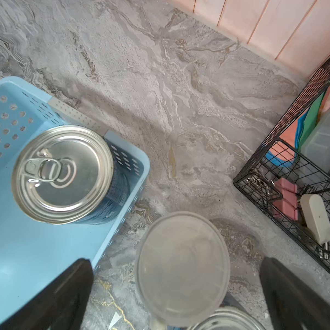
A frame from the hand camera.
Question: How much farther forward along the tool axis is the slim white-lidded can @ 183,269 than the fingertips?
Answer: 0.8in

